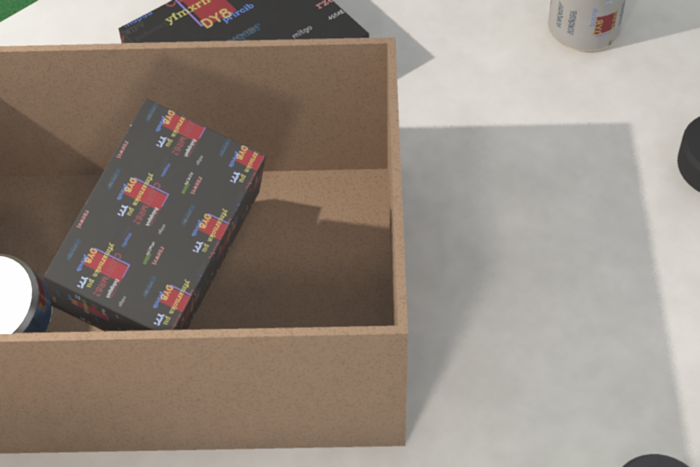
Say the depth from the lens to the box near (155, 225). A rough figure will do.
103 centimetres
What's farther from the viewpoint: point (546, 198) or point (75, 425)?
point (546, 198)
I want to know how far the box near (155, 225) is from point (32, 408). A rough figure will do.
18 centimetres
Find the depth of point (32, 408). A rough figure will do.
107 centimetres
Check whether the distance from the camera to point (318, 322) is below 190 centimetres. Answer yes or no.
yes
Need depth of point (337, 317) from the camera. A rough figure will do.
119 centimetres
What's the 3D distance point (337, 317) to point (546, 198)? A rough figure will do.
23 centimetres
